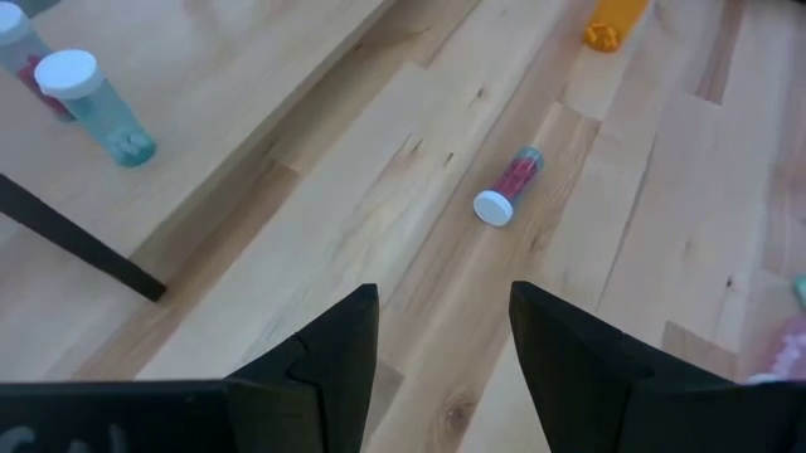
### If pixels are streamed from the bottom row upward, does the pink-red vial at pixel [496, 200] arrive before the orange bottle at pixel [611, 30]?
Yes.

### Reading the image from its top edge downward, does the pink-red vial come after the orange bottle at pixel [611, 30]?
Yes.

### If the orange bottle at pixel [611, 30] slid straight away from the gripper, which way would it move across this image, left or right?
Right.

